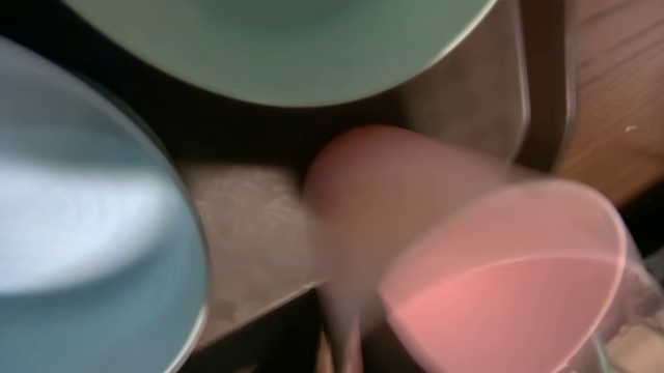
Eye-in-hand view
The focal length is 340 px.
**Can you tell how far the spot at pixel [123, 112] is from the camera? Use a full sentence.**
The photo places the spot at pixel [123, 112] at a depth of 4.3 inches.

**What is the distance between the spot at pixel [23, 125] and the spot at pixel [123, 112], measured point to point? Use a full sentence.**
distance from the spot at pixel [23, 125] to the spot at pixel [123, 112] is roughly 1.1 inches

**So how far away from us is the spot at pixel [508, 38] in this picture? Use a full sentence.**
The distance from the camera to the spot at pixel [508, 38] is 5.7 inches.

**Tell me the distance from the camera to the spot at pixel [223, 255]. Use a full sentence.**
The camera's distance to the spot at pixel [223, 255] comes out to 5.7 inches.

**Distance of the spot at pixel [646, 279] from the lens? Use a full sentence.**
The spot at pixel [646, 279] appears at a camera distance of 8.6 inches.

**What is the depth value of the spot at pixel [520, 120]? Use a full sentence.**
The camera's distance to the spot at pixel [520, 120] comes out to 6.4 inches.

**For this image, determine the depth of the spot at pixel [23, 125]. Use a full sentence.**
From the look of it, the spot at pixel [23, 125] is 4.1 inches from the camera.

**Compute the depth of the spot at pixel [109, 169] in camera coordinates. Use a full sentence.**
The distance from the camera to the spot at pixel [109, 169] is 4.5 inches.

